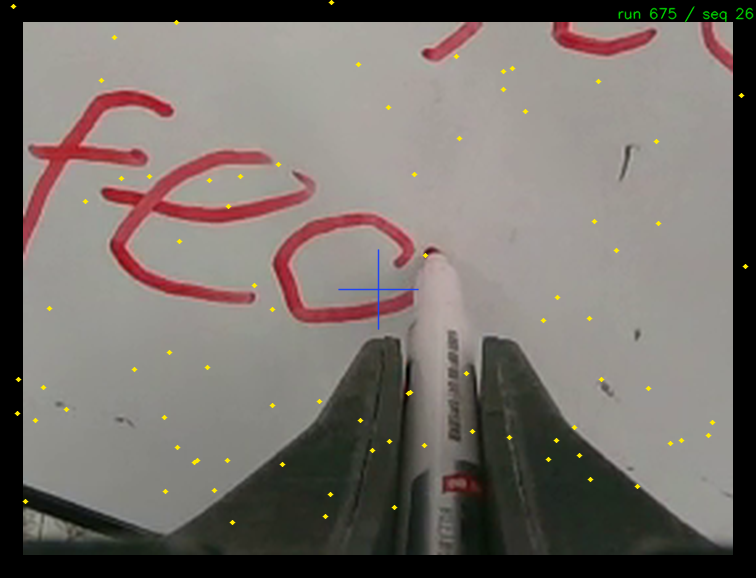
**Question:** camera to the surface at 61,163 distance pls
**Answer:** 19.1 centimeters

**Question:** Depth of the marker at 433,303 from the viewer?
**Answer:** 15.7 centimeters

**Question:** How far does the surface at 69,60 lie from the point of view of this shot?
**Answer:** 18.2 centimeters

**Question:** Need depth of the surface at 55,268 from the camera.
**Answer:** 20.2 centimeters

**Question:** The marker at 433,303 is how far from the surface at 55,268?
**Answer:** 8.3 centimeters

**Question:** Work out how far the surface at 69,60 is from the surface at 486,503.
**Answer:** 11.7 centimeters

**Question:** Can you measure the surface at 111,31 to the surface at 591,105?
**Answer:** 8.2 centimeters

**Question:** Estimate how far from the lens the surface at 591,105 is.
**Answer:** 16.5 centimeters

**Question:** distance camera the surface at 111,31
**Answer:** 17.8 centimeters

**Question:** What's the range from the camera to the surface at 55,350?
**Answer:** 21.2 centimeters

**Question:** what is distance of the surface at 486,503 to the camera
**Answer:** 10.6 centimeters

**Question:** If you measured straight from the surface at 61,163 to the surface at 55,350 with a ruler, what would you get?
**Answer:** 4.1 centimeters

